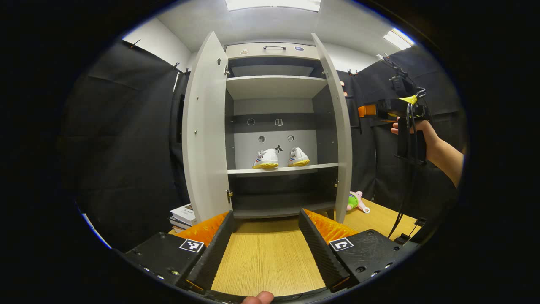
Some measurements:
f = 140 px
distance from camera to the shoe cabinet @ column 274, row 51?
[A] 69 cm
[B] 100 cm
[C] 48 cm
[C]
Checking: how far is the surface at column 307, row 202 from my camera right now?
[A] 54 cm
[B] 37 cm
[A]
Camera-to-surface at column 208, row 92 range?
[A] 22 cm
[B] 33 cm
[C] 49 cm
[B]
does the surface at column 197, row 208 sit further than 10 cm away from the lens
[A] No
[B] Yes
[B]
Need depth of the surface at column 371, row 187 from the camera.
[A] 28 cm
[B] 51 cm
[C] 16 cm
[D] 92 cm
[D]
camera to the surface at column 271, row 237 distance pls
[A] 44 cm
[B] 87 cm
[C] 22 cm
[A]
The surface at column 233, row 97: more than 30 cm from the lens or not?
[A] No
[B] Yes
[B]
